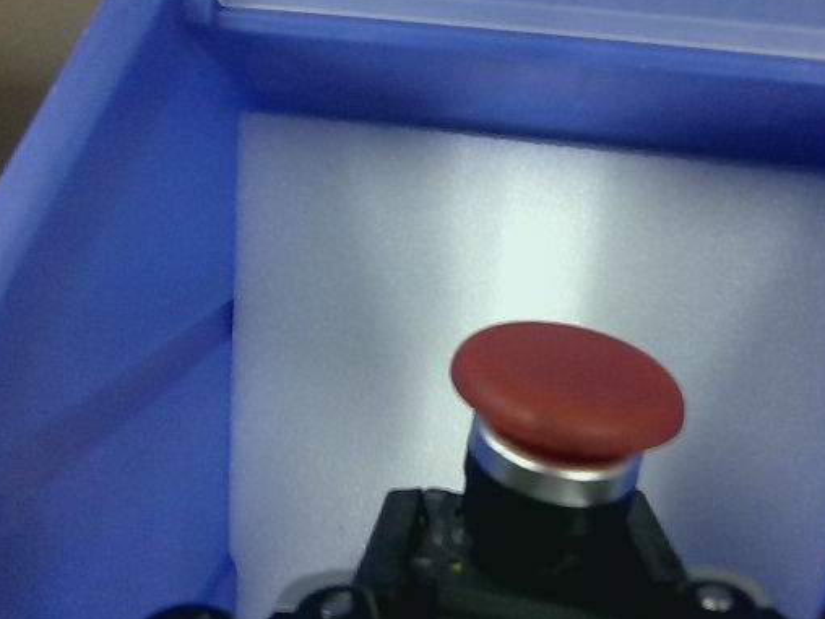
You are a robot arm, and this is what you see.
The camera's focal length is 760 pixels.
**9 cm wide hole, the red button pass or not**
yes

